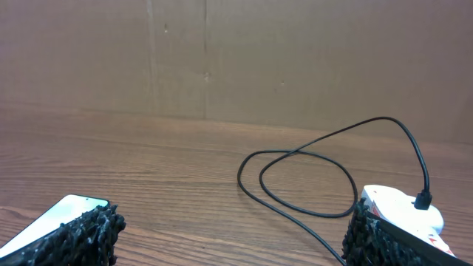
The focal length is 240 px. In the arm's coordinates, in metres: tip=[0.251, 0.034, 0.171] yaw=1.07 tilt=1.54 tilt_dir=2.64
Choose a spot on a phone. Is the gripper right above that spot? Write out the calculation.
Phone: pixel (75, 204)
Where the gripper would land: below the picture
Gap right in the picture ≈ -0.221 m
Gap up in the picture ≈ 0.187 m
Picture right, in the arm's axes = (cos(yaw), sin(yaw)) = (cos(1.07), sin(1.07)) = (0.480, 0.877)
Picture up, in the arm's axes = (-sin(yaw), cos(yaw)) = (-0.877, 0.480)
Move = gap right × picture right + gap up × picture up = -0.221 × (0.480, 0.877) + 0.187 × (-0.877, 0.480) = (-0.270, -0.104) m
New position = tip + move = (0.251, 0.034) + (-0.270, -0.104) = (-0.019, -0.070) m
Length of the move = √((-0.270)² + (-0.104)²) = 0.289 m
Lined up (within 0.02 m)? 0.289 ≥ 0.02, so no
